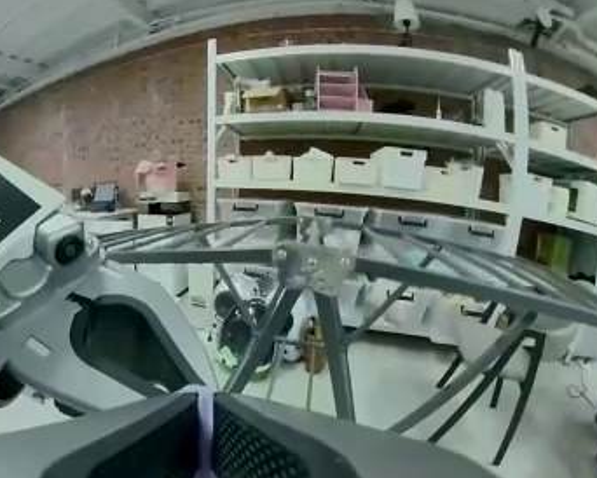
[request] Check whether the distance from the camera to the spot at pixel (159, 102) exceeds 4.1m. Answer in JSON.
[reply] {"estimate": false}
[request] Which one is deeper in the image, the spot at pixel (91, 222) or the spot at pixel (182, 175)? Answer in JSON.
[reply] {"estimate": "spot at pixel (182, 175)"}
[request] Which of these two is further from the camera: the spot at pixel (89, 271), the spot at pixel (313, 300)? Answer in JSON.
[reply] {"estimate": "spot at pixel (313, 300)"}
[request] What distance is the spot at pixel (23, 154) from the camera at (m)? Answer in JSON.
[reply] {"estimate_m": 2.41}
